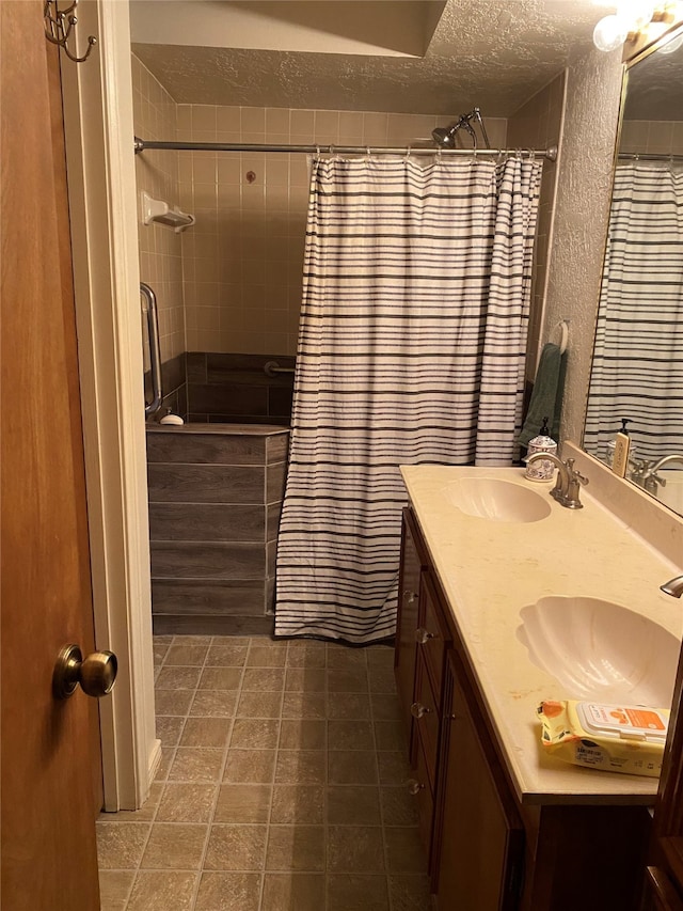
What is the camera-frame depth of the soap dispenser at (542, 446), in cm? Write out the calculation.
Edge pixels: (544, 417), (539, 481)
Actual size parallel to the image plane ≈ 21.2 cm
Size in the image = sqrt((544 - 539)^2 + (481 - 417)^2) = 64 px
Focal length ≈ 670 px
Distance from the camera = focal length * actual size / size in the image = 670 * 21.2 / 64 = 221.9 cm
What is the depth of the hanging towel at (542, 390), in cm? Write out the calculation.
Edge pixels: (552, 342), (525, 448)
Actual size parallel to the image plane ≈ 39.1 cm
Size in the image = sqrt((552 - 525)^2 + (448 - 342)^2) = 109 px
Distance from the camera = focal length * actual size / size in the image = 670 * 39.1 / 109 = 240.3 cm
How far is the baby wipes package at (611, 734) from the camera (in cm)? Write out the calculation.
Edge pixels: (540, 731), (665, 745)
Actual size parallel to the image plane ≈ 16.4 cm
Size in the image = sqrt((665 - 540)^2 + (745 - 731)^2) = 126 px
Distance from the camera = focal length * actual size / size in the image = 670 * 16.4 / 126 = 87.2 cm
